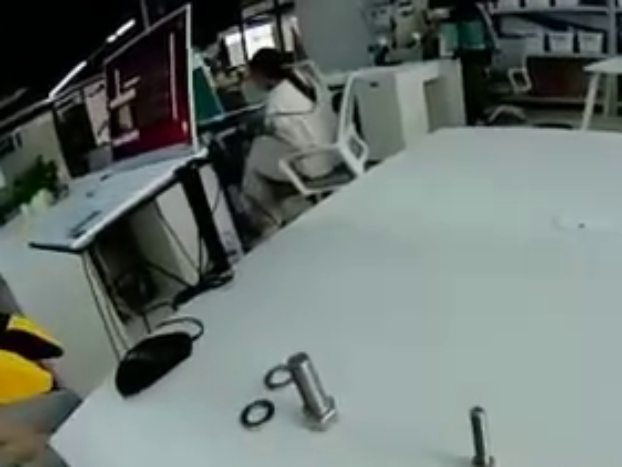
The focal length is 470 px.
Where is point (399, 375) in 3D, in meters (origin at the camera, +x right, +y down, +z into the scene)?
(0.079, 0.128, 0.400)

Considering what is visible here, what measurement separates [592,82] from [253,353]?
358.1cm

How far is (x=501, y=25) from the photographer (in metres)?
5.297

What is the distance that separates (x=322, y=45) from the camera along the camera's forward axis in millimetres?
5465

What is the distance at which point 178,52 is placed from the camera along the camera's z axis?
74.5 centimetres

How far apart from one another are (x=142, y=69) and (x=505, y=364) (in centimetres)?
83.0

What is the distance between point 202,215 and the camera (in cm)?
75.8

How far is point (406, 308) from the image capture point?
496 mm

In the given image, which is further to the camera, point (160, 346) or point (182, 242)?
point (182, 242)

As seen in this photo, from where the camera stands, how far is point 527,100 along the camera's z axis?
487.8 centimetres

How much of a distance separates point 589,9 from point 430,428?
6.409 metres

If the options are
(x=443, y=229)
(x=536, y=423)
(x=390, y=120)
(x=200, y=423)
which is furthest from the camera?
(x=390, y=120)

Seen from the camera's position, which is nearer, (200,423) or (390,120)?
(200,423)

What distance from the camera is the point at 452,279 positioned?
0.524 meters

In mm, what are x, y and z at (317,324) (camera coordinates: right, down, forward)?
(7, 102, 520)

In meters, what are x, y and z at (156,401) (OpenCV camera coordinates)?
(-0.185, 0.175, 0.487)

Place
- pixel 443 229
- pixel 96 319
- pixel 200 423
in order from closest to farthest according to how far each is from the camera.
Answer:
1. pixel 200 423
2. pixel 443 229
3. pixel 96 319

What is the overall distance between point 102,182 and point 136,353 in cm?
55.4

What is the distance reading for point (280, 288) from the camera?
0.633 meters

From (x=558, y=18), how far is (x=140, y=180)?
20.282 ft

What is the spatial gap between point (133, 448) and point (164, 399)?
7.2 centimetres

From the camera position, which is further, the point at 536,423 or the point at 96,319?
the point at 96,319

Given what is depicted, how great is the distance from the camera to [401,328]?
1.526 feet
